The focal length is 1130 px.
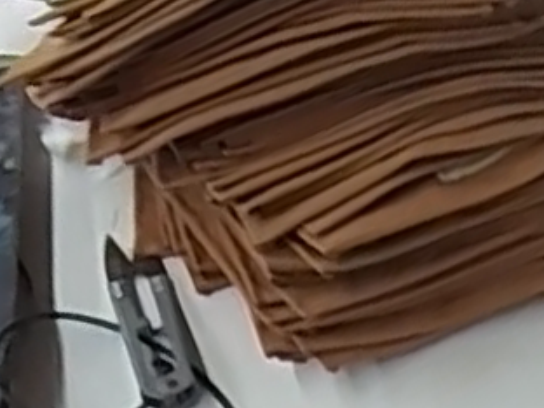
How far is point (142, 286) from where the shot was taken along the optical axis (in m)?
0.451

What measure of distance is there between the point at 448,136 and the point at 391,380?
0.296 ft

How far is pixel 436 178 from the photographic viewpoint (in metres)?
0.403

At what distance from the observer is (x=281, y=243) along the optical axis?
1.287 ft

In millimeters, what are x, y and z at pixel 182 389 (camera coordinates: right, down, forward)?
(-31, 64, 404)

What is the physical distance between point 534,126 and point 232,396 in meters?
0.148

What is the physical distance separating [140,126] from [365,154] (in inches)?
3.16

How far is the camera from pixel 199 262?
451mm

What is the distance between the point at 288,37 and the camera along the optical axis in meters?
0.409

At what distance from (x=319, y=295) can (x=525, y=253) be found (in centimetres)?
8.4

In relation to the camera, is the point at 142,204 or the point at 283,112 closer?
the point at 283,112

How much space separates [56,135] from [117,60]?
114mm

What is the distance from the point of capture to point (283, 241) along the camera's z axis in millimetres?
392

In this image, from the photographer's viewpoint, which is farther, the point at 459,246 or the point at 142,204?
the point at 142,204

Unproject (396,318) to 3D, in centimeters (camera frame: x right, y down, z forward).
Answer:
(4.5, 4.1, 40.8)

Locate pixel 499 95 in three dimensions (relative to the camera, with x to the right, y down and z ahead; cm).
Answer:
(8.5, -4.0, 41.4)

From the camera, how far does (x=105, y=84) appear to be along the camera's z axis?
16.27 inches

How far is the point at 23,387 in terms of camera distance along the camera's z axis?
15.57 inches

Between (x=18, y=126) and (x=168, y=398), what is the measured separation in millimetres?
171

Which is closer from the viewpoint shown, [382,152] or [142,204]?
[382,152]

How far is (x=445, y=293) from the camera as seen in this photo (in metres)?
0.412
